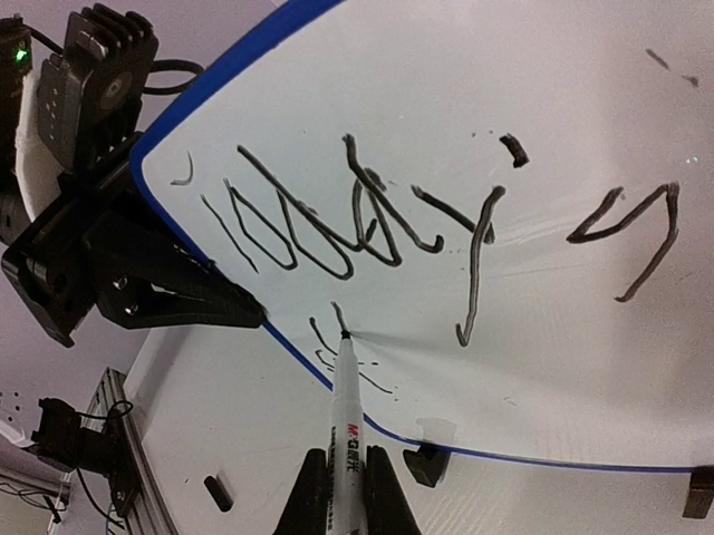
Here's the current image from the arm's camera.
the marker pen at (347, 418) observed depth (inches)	4
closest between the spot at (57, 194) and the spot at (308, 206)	spot at (308, 206)
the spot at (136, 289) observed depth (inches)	6
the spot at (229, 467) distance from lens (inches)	13
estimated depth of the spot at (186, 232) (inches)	5
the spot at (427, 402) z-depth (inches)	6
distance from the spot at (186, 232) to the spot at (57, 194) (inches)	3
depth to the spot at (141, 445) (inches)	18
